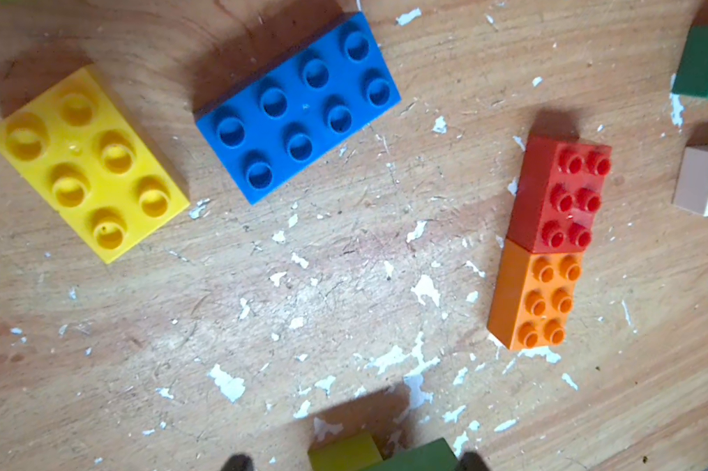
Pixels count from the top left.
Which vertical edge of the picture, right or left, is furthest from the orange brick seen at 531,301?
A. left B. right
A. left
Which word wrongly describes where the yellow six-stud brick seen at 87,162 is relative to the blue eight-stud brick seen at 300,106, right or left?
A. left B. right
B. right
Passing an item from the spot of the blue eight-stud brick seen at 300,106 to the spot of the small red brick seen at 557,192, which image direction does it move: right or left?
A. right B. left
A. right
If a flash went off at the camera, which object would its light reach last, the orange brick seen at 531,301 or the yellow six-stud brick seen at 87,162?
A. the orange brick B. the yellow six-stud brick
A. the orange brick
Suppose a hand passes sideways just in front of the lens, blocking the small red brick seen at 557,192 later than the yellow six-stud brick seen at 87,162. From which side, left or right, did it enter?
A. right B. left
B. left
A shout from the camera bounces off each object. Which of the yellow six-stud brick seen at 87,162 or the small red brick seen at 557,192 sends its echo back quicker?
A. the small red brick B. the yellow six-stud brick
B. the yellow six-stud brick
